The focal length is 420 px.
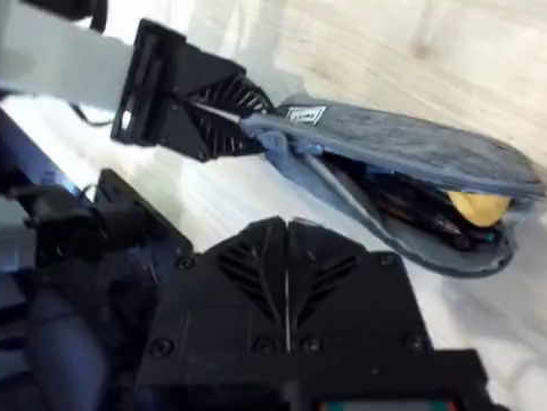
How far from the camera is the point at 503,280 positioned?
1.002 feet

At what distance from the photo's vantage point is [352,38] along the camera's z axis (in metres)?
0.359

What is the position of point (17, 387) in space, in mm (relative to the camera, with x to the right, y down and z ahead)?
(-1050, 748, 1747)

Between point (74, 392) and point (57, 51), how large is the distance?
165.6cm

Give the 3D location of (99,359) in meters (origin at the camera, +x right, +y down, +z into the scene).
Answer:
(-0.655, 0.580, 1.598)

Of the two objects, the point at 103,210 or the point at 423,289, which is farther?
the point at 103,210

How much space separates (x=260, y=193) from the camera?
1.436 ft

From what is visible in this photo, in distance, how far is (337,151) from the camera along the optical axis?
0.889 feet

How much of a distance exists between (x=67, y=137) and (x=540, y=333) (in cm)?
66.6

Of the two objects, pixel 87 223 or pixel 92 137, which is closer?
pixel 87 223

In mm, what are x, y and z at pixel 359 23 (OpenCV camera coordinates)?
(74, -156, 354)

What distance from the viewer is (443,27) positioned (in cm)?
31.3

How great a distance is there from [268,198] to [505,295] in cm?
23.0

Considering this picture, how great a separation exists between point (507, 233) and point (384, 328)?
0.204 meters

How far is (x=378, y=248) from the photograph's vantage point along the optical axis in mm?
364

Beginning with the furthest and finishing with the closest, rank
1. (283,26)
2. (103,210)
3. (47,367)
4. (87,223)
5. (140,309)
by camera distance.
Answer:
(140,309)
(47,367)
(103,210)
(87,223)
(283,26)

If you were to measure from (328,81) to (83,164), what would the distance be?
43.4 centimetres

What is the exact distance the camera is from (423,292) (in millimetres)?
343

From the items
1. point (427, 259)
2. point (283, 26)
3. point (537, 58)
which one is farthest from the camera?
point (283, 26)

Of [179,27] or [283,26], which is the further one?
[179,27]

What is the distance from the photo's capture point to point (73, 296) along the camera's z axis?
6.066ft

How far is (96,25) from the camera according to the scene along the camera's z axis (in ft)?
1.093

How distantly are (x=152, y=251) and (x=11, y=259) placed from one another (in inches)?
6.34
